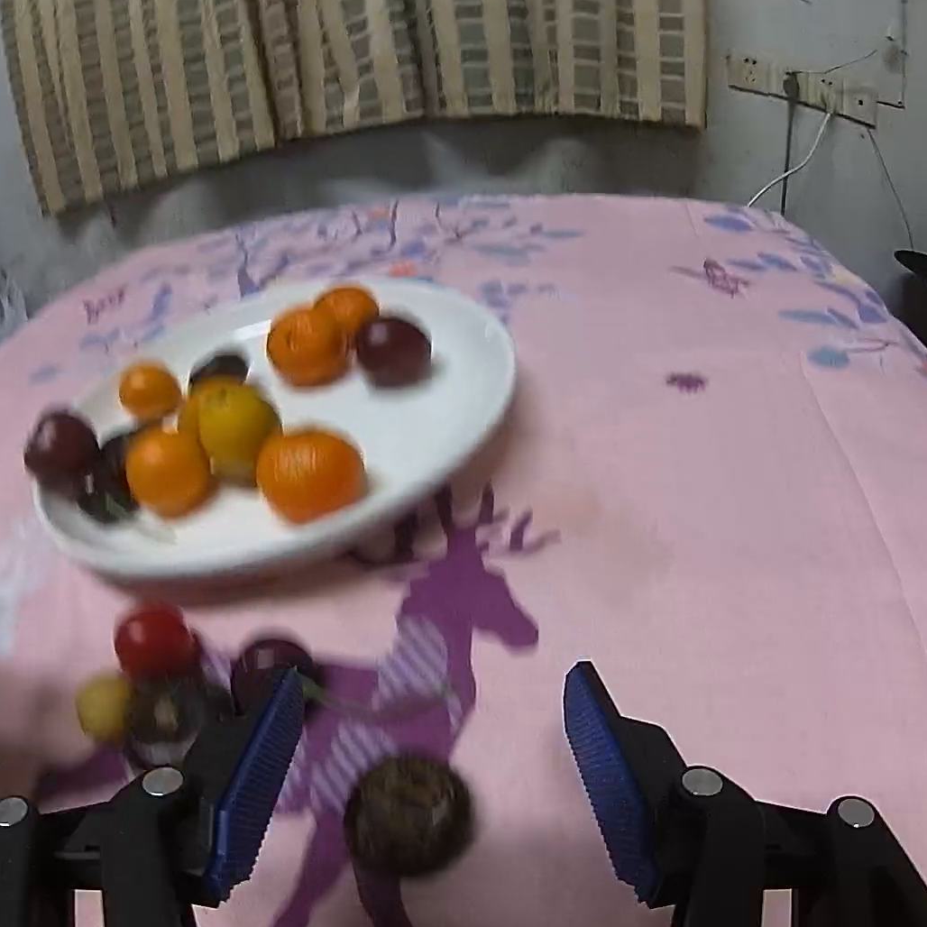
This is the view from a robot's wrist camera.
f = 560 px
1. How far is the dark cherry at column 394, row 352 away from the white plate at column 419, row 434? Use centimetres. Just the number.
4.7
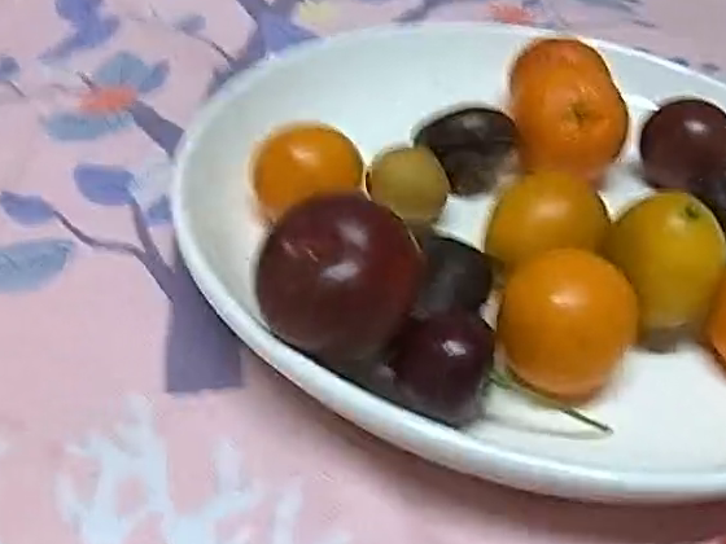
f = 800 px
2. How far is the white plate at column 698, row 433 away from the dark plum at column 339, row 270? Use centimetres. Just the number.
11.1
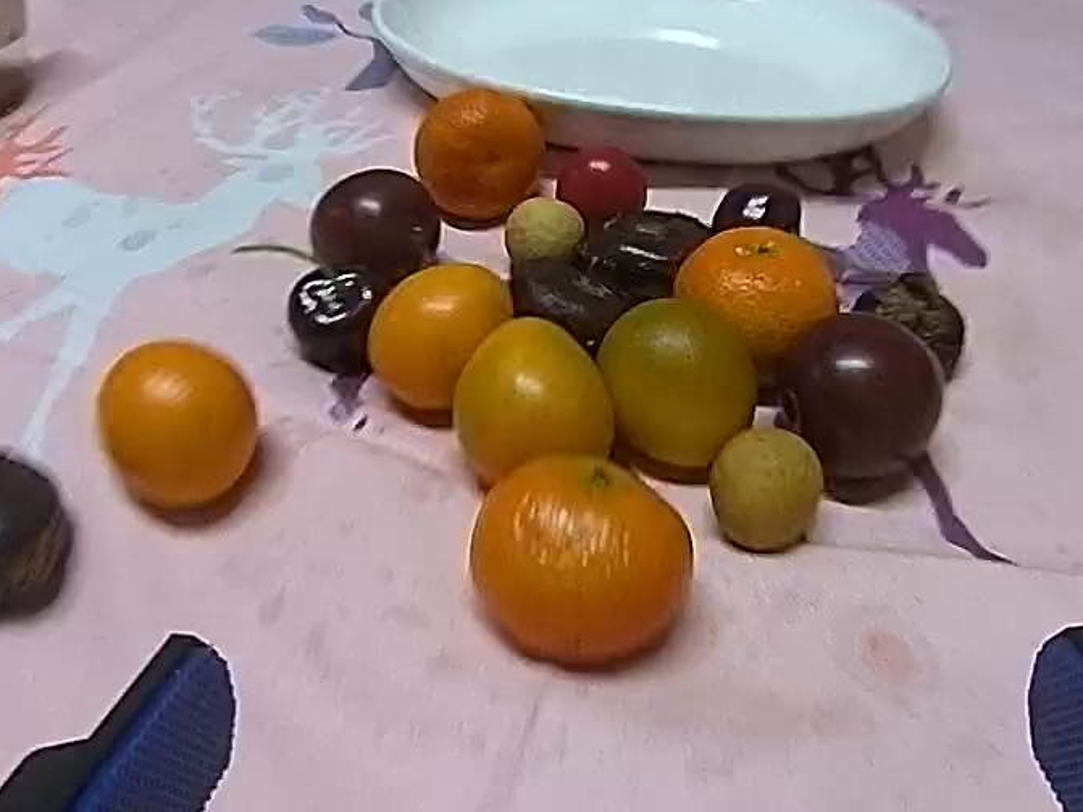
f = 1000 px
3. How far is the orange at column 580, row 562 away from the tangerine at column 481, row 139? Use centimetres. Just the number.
17.8
